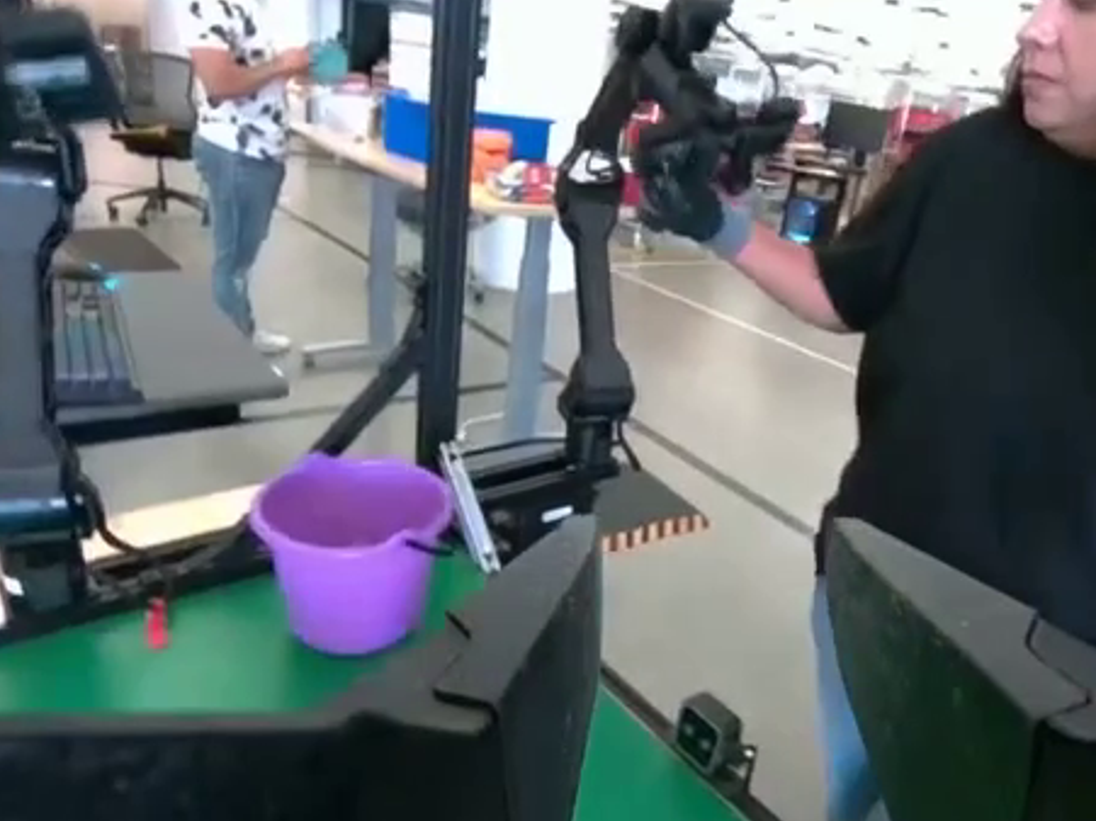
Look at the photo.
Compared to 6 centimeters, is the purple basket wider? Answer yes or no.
yes

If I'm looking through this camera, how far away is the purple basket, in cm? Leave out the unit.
72.1

